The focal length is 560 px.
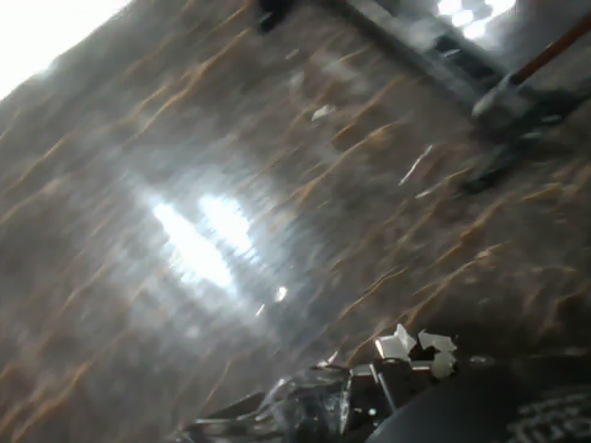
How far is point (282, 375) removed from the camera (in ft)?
1.61

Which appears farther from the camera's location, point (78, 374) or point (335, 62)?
point (335, 62)

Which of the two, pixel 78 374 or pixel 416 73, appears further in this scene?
pixel 416 73

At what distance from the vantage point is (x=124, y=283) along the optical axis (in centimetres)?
49.8

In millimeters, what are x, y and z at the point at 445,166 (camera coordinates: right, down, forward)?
(139, -51, 512)

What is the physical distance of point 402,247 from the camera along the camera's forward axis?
50.3 cm

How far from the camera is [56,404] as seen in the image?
1.601ft

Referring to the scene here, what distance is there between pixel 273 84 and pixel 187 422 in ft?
1.02

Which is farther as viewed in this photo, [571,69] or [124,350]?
[571,69]

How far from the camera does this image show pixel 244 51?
1.715ft

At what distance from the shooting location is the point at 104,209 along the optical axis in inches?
19.87

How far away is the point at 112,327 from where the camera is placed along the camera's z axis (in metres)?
0.49

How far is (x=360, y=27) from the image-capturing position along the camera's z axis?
52.7 cm

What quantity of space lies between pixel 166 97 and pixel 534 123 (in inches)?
12.47

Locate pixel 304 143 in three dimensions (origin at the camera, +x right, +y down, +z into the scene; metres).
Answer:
(0.009, -0.072, 0.514)

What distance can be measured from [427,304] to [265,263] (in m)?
0.15

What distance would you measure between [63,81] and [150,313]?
0.736 feet

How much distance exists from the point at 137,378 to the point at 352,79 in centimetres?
33.1

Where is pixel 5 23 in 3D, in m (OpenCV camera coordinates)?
(-0.264, -0.180, 0.523)

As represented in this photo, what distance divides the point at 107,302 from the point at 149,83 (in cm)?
20.1

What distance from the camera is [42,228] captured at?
503 millimetres
